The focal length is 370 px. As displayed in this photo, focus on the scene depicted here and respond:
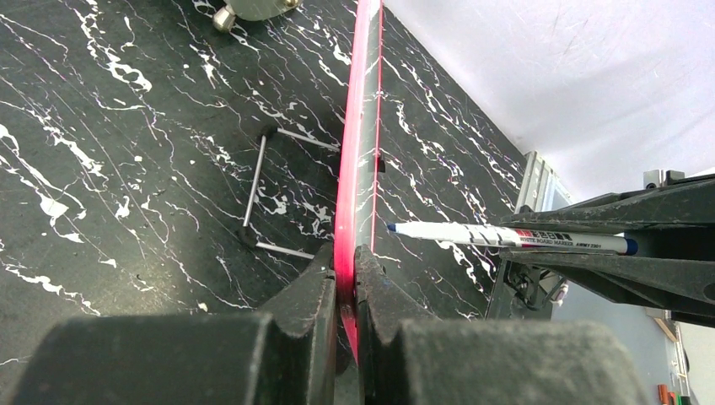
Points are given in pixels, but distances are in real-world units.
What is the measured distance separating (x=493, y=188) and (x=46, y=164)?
63.7 cm

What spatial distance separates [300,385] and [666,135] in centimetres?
88.9

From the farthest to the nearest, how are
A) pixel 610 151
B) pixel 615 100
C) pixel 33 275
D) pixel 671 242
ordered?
pixel 610 151
pixel 615 100
pixel 33 275
pixel 671 242

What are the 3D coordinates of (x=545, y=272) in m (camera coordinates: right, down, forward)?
(0.338, 0.114, 0.627)

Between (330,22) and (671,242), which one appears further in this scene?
(330,22)

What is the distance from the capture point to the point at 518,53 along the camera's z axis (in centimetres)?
70.9

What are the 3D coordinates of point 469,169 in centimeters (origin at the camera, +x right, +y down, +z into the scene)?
(21.2, -6.6, 65.2)

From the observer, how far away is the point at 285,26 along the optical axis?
534mm

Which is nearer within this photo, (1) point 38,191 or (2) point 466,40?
(1) point 38,191

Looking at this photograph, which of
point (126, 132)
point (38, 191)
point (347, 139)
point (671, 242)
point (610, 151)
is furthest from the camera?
point (610, 151)

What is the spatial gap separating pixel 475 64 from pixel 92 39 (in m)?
0.67

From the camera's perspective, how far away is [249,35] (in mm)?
487

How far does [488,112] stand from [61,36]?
0.73 metres

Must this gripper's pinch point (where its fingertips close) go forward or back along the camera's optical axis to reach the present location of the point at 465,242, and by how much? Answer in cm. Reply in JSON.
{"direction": "forward", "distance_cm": 2.6}

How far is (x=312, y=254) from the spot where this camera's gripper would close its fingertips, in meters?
0.26

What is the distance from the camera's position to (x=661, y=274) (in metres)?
0.15

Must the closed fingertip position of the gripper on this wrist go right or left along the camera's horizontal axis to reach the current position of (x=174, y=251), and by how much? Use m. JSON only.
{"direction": "left", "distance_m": 0.157}

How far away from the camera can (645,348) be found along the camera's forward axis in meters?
0.75

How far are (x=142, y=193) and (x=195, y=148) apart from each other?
2.84 inches

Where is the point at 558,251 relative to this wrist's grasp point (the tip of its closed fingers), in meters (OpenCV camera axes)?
(0.103, 0.004, 0.026)

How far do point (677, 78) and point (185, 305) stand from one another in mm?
831

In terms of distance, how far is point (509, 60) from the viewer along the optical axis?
723 millimetres

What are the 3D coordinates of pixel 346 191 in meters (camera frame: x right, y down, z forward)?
(-0.002, -0.005, 0.120)

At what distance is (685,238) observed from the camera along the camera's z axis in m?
0.17

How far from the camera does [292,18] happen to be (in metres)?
0.55

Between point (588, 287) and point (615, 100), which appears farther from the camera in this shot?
point (615, 100)

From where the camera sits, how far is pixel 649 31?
1.966ft
